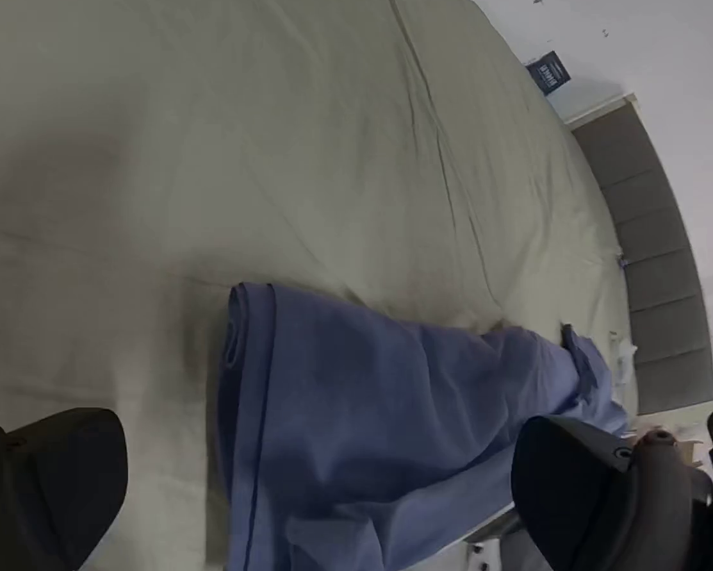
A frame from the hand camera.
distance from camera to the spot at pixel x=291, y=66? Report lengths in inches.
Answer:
7.6in
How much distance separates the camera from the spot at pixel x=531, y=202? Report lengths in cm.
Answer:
46.9cm
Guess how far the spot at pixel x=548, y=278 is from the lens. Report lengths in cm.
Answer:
44.9cm
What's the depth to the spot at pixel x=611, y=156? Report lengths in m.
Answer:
1.100m
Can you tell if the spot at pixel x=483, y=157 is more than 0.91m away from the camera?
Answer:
no
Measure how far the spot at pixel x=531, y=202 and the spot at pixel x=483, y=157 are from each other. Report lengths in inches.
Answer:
5.7in
